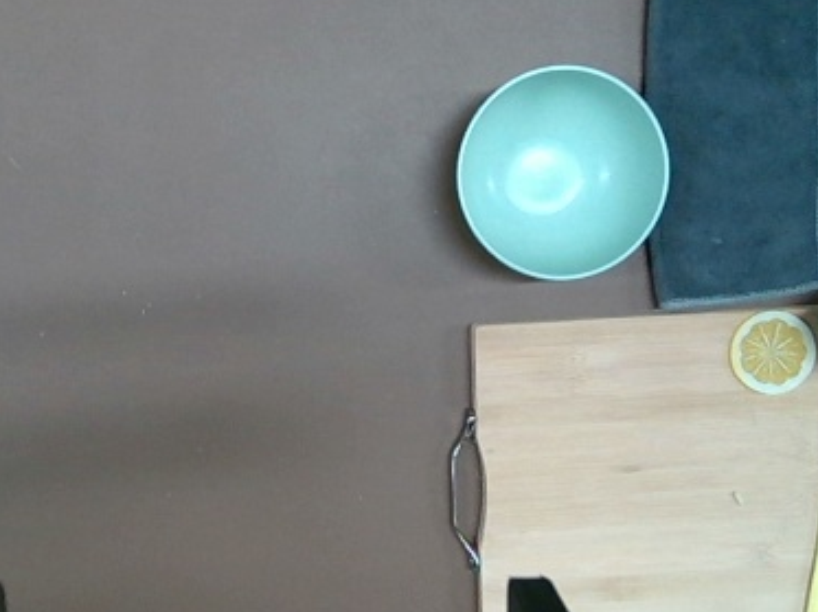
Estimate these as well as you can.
Is there more horizontal room between the grey cloth located at x=737, y=16 and the left edge of the photo than between it and the right edge?
A. no B. yes
B. yes
Suppose the image is mirrored so that its left and right trade places. Is the grey cloth located at x=737, y=16 then on the right or left side?
A. left B. right
A. left
